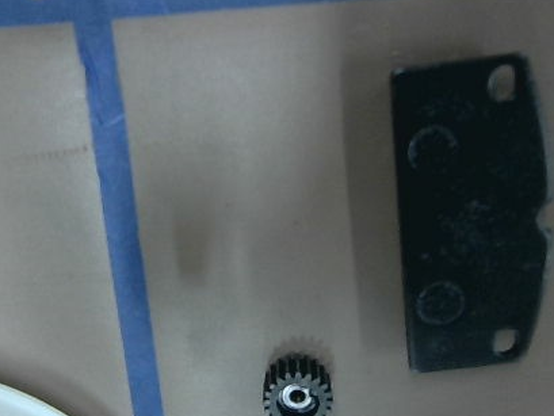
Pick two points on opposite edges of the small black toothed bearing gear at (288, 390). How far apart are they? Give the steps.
Actual span ≈ 2.1 cm
Edge pixels: (264, 390), (331, 390)
Apparent span = 331 - 264 = 67 px
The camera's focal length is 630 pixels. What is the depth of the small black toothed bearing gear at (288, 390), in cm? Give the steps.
Distance from the camera = focal length × actual span / apparent span = 630 × 2.1 / 67 = 19.7 cm
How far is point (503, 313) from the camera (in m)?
0.183
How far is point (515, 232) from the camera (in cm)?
17.5
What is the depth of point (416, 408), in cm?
20.5
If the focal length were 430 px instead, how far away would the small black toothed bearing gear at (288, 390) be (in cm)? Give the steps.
Distance from the camera = focal length × actual span / apparent span = 430 × 2.1 / 67 = 13.5 cm
